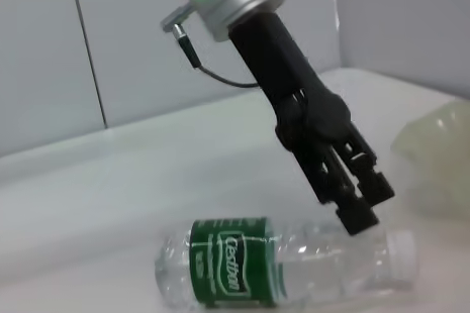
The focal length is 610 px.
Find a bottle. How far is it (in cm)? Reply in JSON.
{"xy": [240, 261], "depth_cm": 41.8}
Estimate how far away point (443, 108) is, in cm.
58.7
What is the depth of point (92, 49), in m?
0.920
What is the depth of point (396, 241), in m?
0.436
